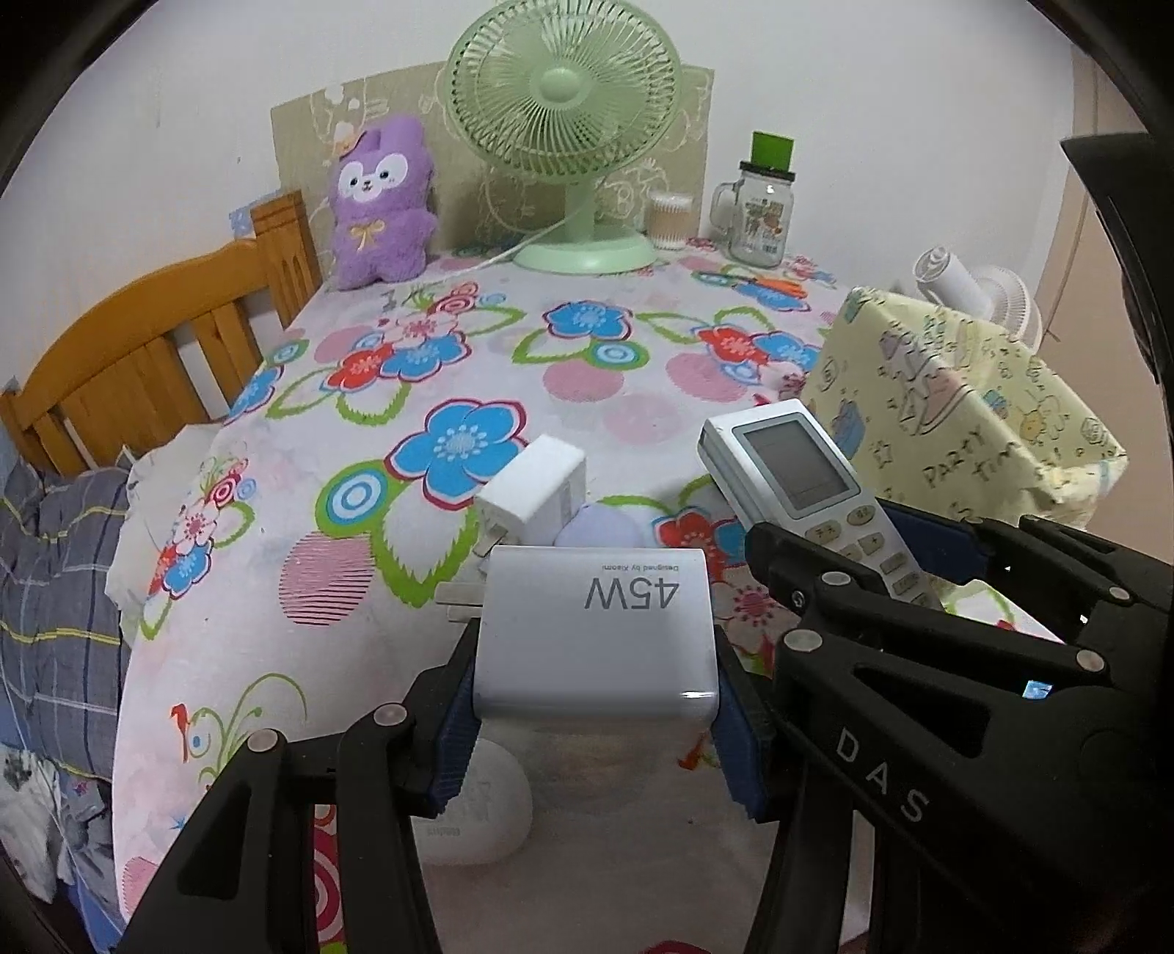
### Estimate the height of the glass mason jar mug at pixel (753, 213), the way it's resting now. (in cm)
12.3 cm

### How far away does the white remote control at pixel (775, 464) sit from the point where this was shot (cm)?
14.1 cm

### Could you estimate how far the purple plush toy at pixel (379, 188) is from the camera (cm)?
36.9 cm

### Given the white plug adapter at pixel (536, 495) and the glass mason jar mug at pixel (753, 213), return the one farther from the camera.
the glass mason jar mug

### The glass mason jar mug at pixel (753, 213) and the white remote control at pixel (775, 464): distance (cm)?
48.5 cm

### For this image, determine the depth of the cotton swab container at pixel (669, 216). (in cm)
48.4 cm

